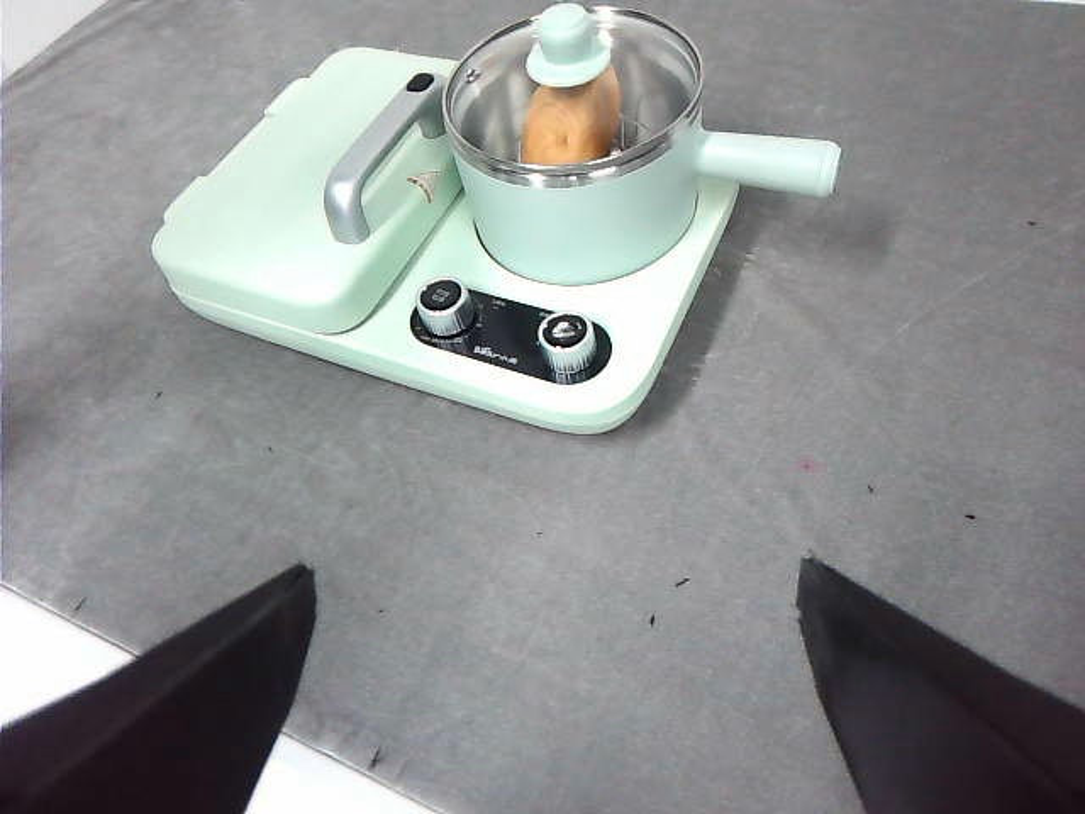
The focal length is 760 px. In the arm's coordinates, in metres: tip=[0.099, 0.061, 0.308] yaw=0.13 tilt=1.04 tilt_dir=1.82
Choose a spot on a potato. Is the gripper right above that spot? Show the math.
Potato: at (570, 117)
Where the gripper would land: below the image
Gap right in the image ≈ -0.020 m
Gap up in the image ≈ 0.361 m
Image right, in the arm's axes = (cos(yaw), sin(yaw)) = (cos(0.13), sin(0.13)) = (0.992, 0.130)
Image up, in the arm's axes = (-sin(yaw), cos(yaw)) = (-0.130, 0.992)
Move = gap right · image right + gap up · image up = -0.020 · (0.992, 0.130) + 0.361 · (-0.130, 0.992) = (-0.067, 0.356) m
Target = tip + move = (0.099, 0.061) + (-0.067, 0.356) = (0.032, 0.417) m
Distance to move = √((-0.067)² + 0.356²) = 0.362 m
Lined up (within 0.02 m)? 0.362 ≥ 0.02, so no
